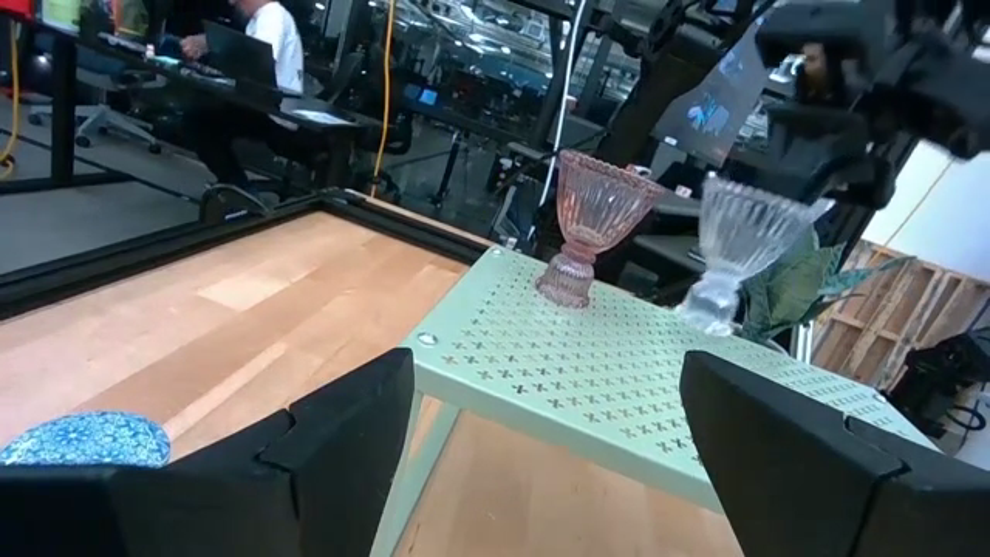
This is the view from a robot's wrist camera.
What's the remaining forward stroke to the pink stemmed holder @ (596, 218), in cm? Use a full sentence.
In the gripper's forward direction, the gap from the tips to the pink stemmed holder @ (596, 218) measures 19.8cm.

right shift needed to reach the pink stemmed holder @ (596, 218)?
yes

